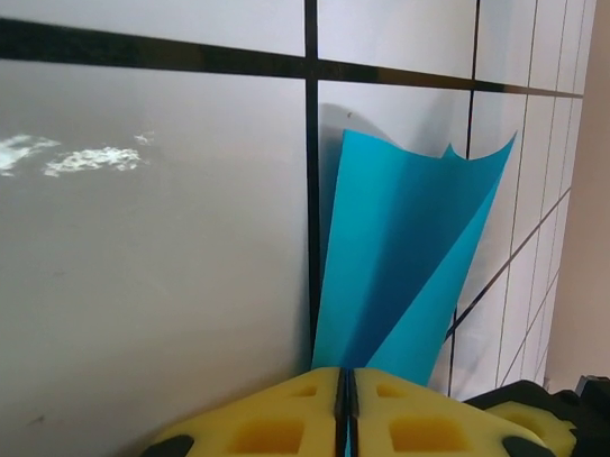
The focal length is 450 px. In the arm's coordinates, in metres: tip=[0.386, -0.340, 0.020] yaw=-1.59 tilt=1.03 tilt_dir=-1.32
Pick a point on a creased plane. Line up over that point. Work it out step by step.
Creased plane: pixel (398, 246)
Spot straight below the gripper: (306, 373)
Error right in the picture ≈ 0.029 m
Error up in the picture ≈ 0.024 m
Picture right, in the arm's axes = (cos(yaw), sin(yaw)) = (cos(-1.59), sin(-1.59)) = (-0.019, -1.000)
Picture up, in the arm's axes = (-sin(yaw), cos(yaw)) = (1.000, -0.019)
Move = error right · picture right + error up · picture up = 0.029 · (-0.019, -1.000) + 0.024 · (1.000, -0.019) = (0.023, -0.029) m
Goal = tip + move = (0.386, -0.340) + (0.023, -0.029) = (0.409, -0.369) m
Length of the move = √(0.023² + (-0.029)²) = 0.037 m
Lined up before moving (within 0.02 m)? 0.037 ≥ 0.02, so no
